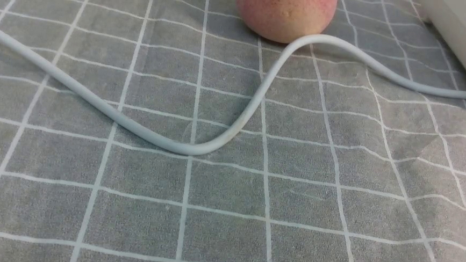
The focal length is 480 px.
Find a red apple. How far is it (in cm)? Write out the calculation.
Pixel: (283, 20)
Opposite edges: (244, 21), (330, 21)
Apparent span = 330 - 244 = 86 px
Physical span: about 7.0 cm
Distance from the camera = focal length * physical span / apparent span = 480 * 7.0 / 86 = 39.1 cm
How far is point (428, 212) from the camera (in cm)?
31.7
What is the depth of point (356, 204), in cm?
31.1
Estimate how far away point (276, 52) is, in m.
0.410
